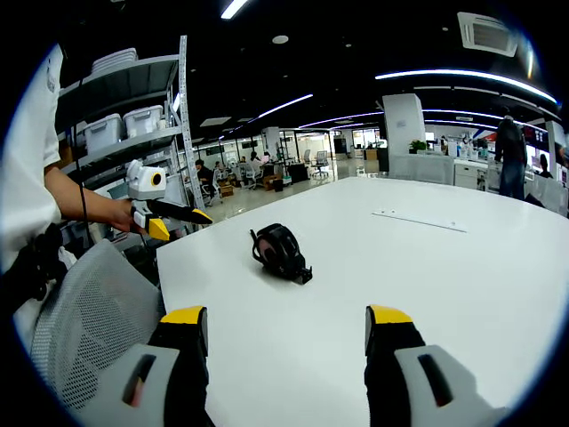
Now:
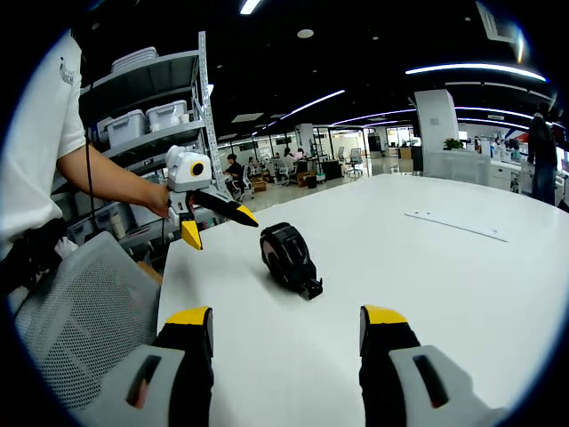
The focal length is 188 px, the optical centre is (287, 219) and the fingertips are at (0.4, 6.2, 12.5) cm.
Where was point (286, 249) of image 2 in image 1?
[282, 244]
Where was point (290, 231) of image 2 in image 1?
[283, 230]
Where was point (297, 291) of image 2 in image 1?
[291, 278]
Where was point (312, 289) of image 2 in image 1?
[304, 276]
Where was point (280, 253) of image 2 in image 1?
[277, 249]
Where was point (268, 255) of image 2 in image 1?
[264, 251]
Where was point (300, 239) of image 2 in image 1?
[292, 236]
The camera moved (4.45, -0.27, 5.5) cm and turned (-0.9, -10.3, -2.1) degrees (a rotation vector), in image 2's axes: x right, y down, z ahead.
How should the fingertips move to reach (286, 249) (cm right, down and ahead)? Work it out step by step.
Same point in image 1: (282, 244)
Lens distortion: small
Without the rotation = (282, 244) rotated by (0.9, 10.3, 2.1) degrees = (315, 242)
Parallax in x = 315 − 286 = 29 px
Pixels from centre = 315 − 287 = 28 px
Depth = (focal length × move right − pixels from centre × move ahead) ÷ parallax = (188 × 4.45 − 28 × 5.5) ÷ 29 = (836.6 − 154) ÷ 29 = 682.6 ÷ 29 = 23.5 cm
Right of the camera = (x − centre x) × depth ÷ focal length = (286 − 287) × 23.5 ÷ 188 = -0.1 cm
Down from the camera = (y − centre y) × depth ÷ focal length = (249 − 219) × 23.5 ÷ 188 = 3.8 cm
Offset = (right, down, depth) − fingertips = (-0.1, 3.8, 23.5) − (0.4, 6.2, 12.5) = (-0.5, -2.4, 11.0) cm
Between the fingers? no
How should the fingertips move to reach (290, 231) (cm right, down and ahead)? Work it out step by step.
Same point in image 1: (283, 230)
Lens distortion: small
Without the rotation = (283, 230) rotated by (0.9, 10.3, 2.1) degrees = (317, 228)
Parallax in x = 317 − 290 = 27 px
Pixels from centre = 317 − 287 = 30 px
Depth = (focal length × move right − pixels from centre × move ahead) ÷ parallax = (188 × 4.45 − 30 × 5.5) ÷ 27 = (836.6 − 165) ÷ 27 = 671.6 ÷ 27 = 24.9 cm
Right of the camera = (x − centre x) × depth ÷ focal length = (290 − 287) × 24.9 ÷ 188 = 0.4 cm
Down from the camera = (y − centre y) × depth ÷ focal length = (231 − 219) × 24.9 ÷ 188 = 1.6 cm
Offset = (right, down, depth) − fingertips = (0.4, 1.6, 24.9) − (0.4, 6.2, 12.5) = (0.0, -4.6, 12.4) cm
Between the fingers? no
